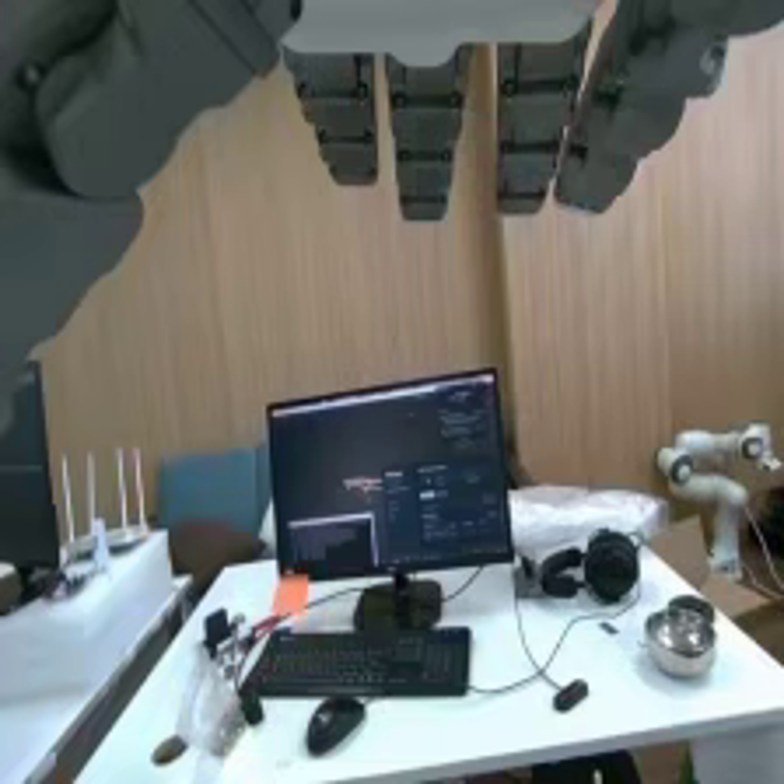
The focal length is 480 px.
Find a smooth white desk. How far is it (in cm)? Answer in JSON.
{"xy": [523, 705], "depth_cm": 81.6}
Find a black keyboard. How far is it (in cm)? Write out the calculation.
Position in the image: (358, 663)
Edge pixels: (253, 665), (466, 661)
Apparent size = √((466 − 253)² + (665 − 661)²) = 213 px
Actual size ≈ 44.3 cm
Depth = focal length × actual size / apparent size = 480 × 44.3 / 213 = 99.8 cm
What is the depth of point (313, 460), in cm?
113.4
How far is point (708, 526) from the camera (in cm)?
273.0
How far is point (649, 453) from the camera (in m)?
2.70
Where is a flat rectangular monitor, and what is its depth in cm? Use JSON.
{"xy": [390, 481], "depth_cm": 110.6}
